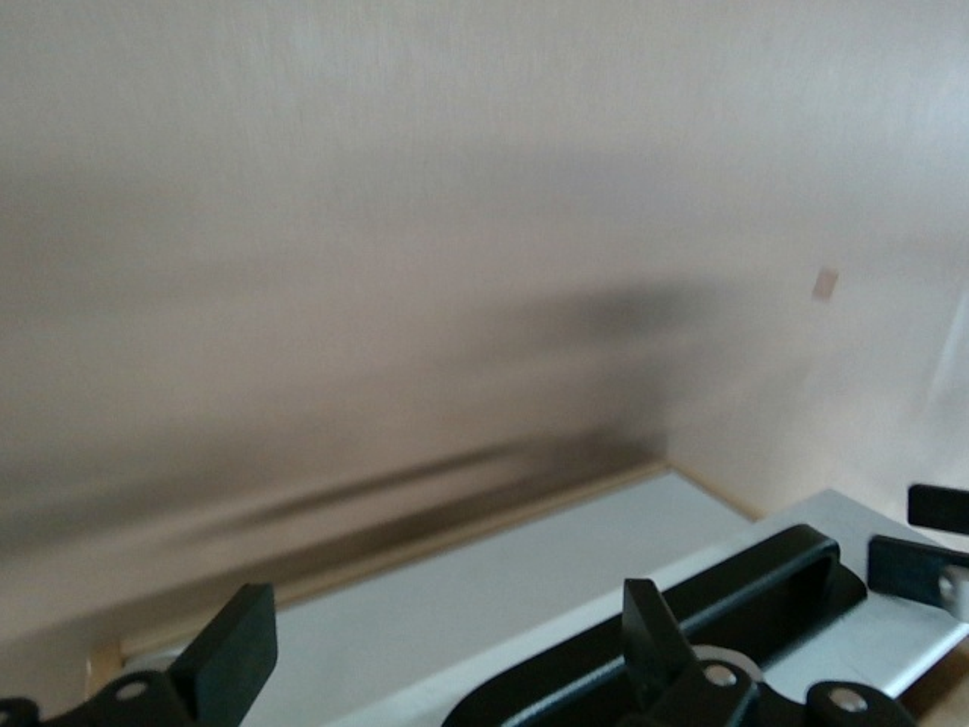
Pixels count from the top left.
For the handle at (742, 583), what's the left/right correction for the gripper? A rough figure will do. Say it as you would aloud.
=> right: twelve centimetres
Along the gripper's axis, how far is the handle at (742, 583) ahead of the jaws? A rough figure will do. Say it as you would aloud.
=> eight centimetres
